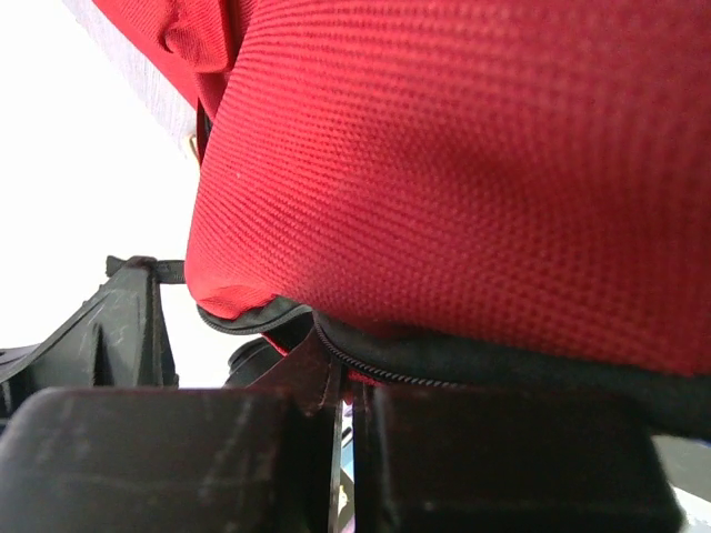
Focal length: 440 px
Would the spot at pixel (556, 217) be farther from the viewpoint than the spot at pixel (73, 166)? Yes or no? Answer: No
Which sits further from the lens, the spot at pixel (479, 464) or the spot at pixel (362, 158)? Answer: The spot at pixel (362, 158)
What's farther from the viewpoint: the spot at pixel (610, 308) or the spot at pixel (330, 355)? Answer: The spot at pixel (330, 355)
The spot at pixel (384, 152) — depth? Answer: 85 millimetres
need distance the spot at pixel (73, 166) to the spot at pixel (330, 355) Answer: 623 millimetres
Quick check: how far is the spot at pixel (362, 158) from the spot at pixel (610, 308)? Answer: 52 millimetres
How far is it from the spot at pixel (479, 464) over to the spot at pixel (556, 217)? Answer: 48 millimetres
